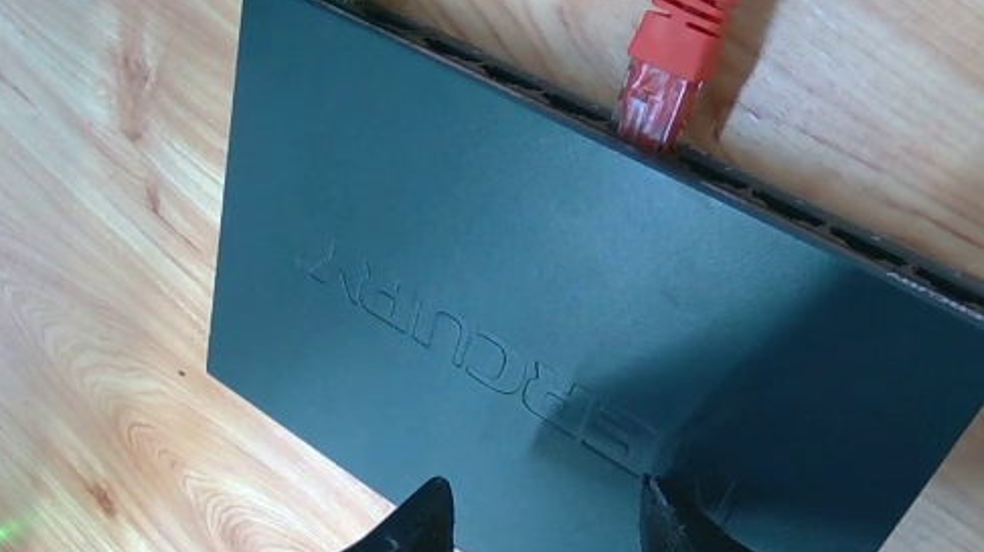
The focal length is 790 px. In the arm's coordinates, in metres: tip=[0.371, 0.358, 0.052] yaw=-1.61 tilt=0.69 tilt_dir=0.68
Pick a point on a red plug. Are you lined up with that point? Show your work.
Red plug: at (677, 41)
Going straight down, the gripper lands at: (573, 475)
Offset right in the image ≈ 0.016 m
Offset up in the image ≈ 0.080 m
Image right, in the arm's axes = (cos(yaw), sin(yaw)) = (cos(-1.61), sin(-1.61)) = (-0.039, -0.999)
Image up, in the arm's axes = (-sin(yaw), cos(yaw)) = (0.999, -0.039)
Move = offset right × image right + offset up × image up = 0.016 × (-0.039, -0.999) + 0.080 × (0.999, -0.039) = (0.079, -0.019) m
Goal = tip + move = (0.371, 0.358) + (0.079, -0.019) = (0.450, 0.339) m
Distance to move = √(0.079² + (-0.019)²) = 0.081 m
Lined up (within 0.02 m)? 0.081 ≥ 0.02, so no
